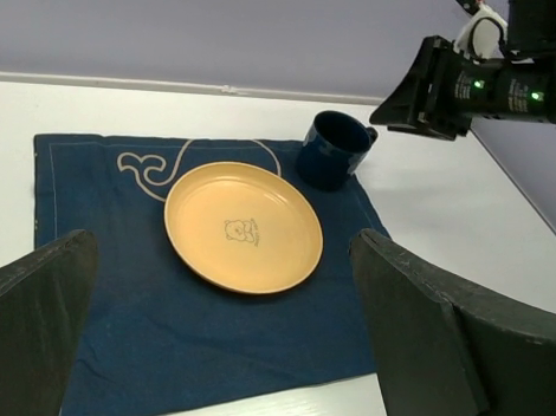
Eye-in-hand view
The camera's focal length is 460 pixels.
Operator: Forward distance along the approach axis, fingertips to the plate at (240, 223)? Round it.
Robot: ~25 cm
